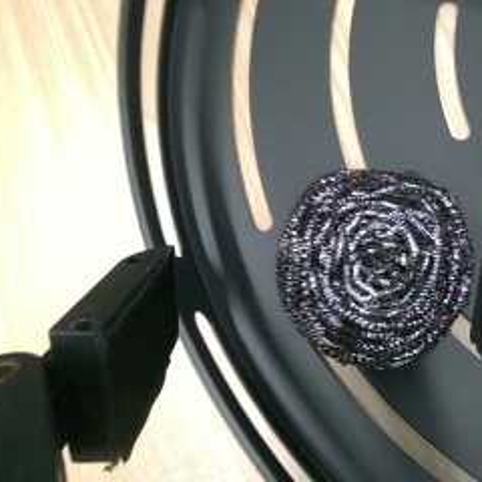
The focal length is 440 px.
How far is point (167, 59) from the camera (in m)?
0.182
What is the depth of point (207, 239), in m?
0.170
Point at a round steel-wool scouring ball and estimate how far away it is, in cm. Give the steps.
Pixel: (376, 246)
Edge pixels: (375, 171), (375, 366)
Size in pixels = 366 - 171 = 195 px
True size ≈ 5.6 cm
Depth = focal length * true size / size in pixels = 440 * 5.6 / 195 = 12.6 cm
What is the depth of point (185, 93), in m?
0.179
